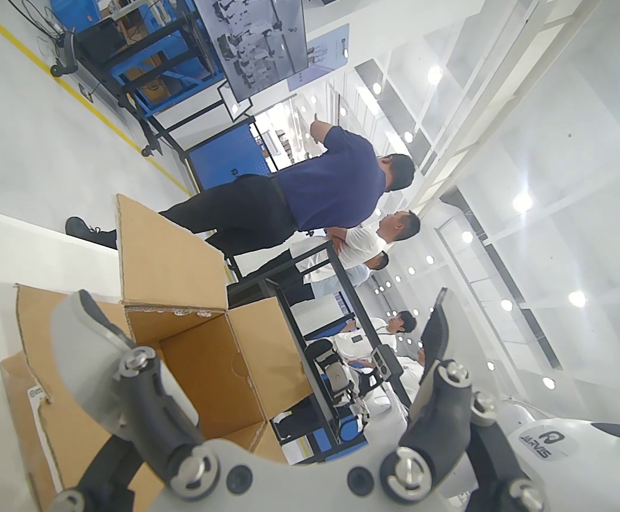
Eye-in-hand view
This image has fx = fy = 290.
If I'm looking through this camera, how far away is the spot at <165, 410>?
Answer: About 7 cm
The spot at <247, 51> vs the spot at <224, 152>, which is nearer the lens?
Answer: The spot at <247, 51>
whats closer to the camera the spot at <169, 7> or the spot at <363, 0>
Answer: The spot at <169, 7>
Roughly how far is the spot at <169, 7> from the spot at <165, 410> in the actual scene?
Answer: About 329 cm
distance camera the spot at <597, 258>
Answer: About 411 cm
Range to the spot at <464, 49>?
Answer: About 444 cm
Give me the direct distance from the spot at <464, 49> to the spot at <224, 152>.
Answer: About 399 cm
